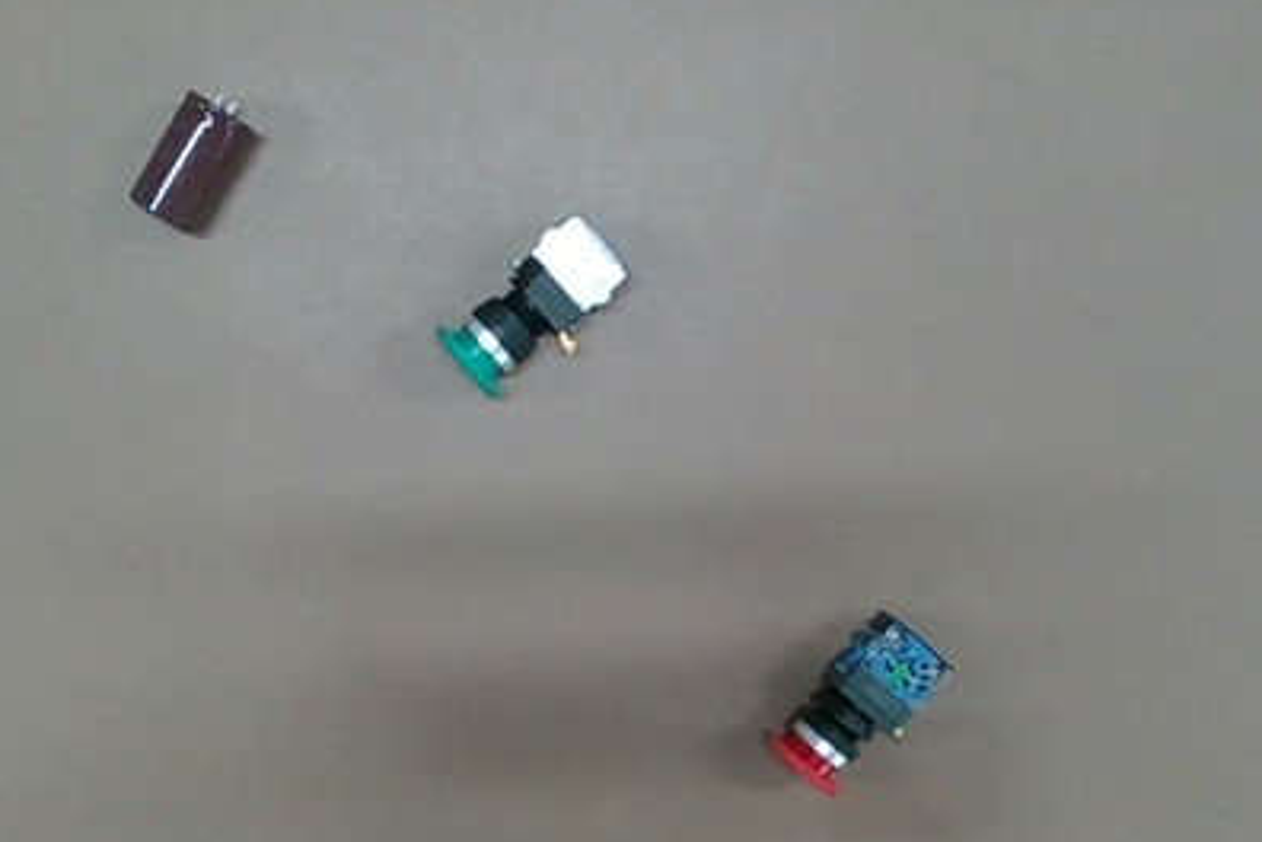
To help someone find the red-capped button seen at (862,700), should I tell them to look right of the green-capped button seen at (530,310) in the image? yes
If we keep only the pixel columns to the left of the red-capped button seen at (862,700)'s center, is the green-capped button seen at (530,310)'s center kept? yes
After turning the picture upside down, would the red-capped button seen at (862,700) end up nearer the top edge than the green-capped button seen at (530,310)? yes
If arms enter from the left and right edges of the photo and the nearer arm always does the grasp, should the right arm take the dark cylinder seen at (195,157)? no
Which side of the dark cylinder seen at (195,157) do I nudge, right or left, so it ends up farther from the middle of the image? right
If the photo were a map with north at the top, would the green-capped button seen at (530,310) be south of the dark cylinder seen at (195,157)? yes
